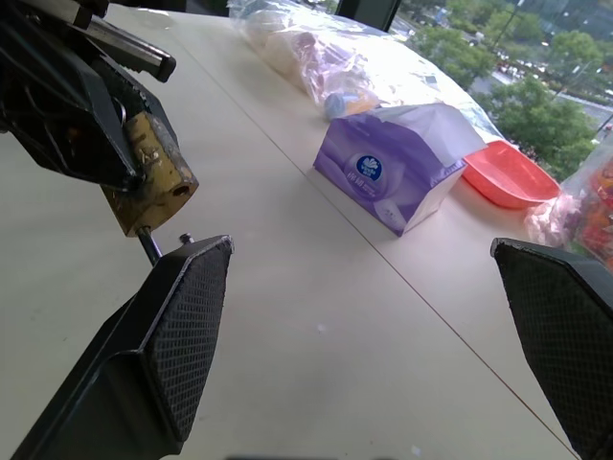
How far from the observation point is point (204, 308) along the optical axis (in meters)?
0.078

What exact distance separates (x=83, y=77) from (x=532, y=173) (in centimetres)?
57.2

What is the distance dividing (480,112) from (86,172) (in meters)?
0.604

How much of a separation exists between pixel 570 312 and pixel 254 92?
488mm

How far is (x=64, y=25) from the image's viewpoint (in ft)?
0.422

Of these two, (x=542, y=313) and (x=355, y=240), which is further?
(x=355, y=240)

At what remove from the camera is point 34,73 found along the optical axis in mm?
105

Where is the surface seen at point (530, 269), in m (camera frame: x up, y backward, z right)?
(-0.009, -0.083, 0.050)

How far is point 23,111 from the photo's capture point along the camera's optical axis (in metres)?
0.108

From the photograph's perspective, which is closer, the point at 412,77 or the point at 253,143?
the point at 253,143

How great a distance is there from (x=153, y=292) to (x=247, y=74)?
52.3cm

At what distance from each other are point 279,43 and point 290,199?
1.016ft

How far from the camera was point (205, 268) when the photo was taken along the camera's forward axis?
78 mm

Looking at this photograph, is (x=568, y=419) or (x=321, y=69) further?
(x=321, y=69)

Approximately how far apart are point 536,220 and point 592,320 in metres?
0.473

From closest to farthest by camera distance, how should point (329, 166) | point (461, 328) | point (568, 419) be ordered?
point (568, 419)
point (461, 328)
point (329, 166)

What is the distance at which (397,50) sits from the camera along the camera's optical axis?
24.78 inches

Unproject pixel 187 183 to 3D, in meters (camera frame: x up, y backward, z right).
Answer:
(0.014, -0.120, -0.036)

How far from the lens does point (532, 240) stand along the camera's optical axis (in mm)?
451

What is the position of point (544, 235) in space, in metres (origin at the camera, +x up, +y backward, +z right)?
(-0.007, -0.448, 0.289)

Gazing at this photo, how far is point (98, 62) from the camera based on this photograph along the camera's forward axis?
0.142 metres

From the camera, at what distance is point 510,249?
9.2 cm

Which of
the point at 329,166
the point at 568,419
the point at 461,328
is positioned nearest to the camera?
the point at 568,419
